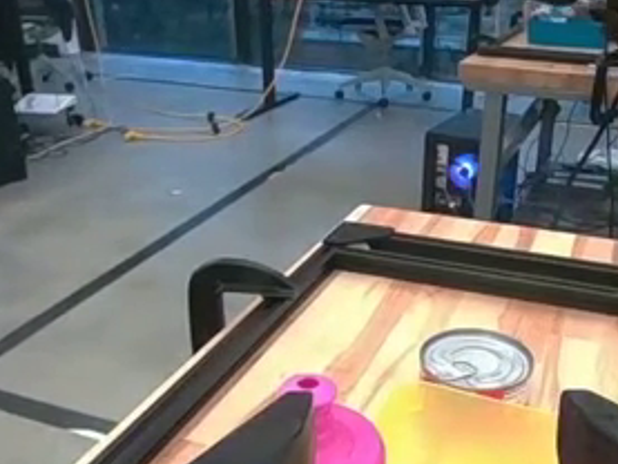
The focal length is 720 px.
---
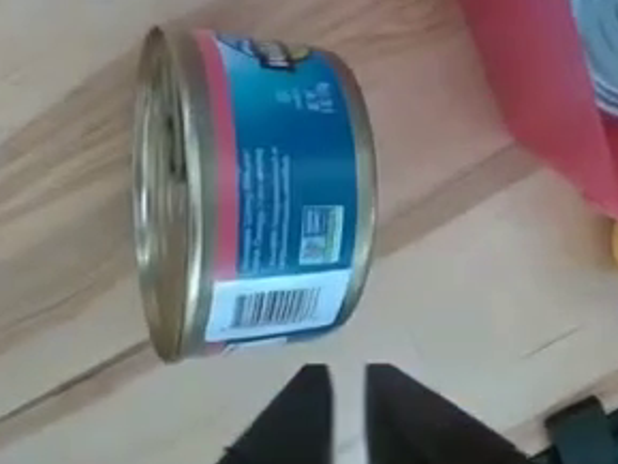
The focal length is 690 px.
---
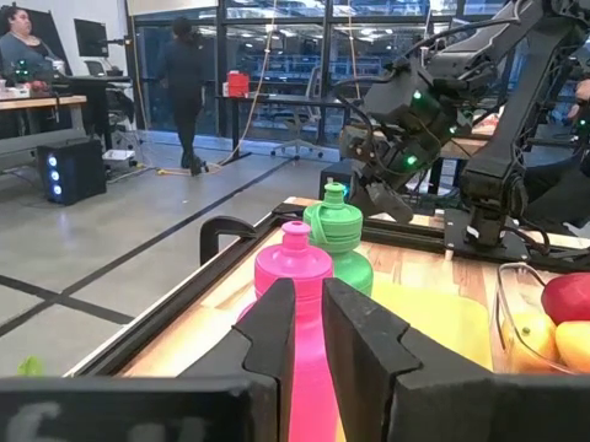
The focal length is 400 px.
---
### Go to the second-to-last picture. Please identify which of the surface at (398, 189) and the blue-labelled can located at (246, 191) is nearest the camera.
The blue-labelled can located at (246, 191) is nearer the lens.

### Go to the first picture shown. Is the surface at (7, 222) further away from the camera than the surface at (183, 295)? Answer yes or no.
yes

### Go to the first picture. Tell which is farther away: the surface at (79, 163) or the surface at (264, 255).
The farther one is the surface at (79, 163).

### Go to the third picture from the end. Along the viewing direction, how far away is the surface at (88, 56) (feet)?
Around 19.1 feet.

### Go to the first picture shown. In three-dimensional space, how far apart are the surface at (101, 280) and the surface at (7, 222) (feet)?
They're about 2.7 feet apart.

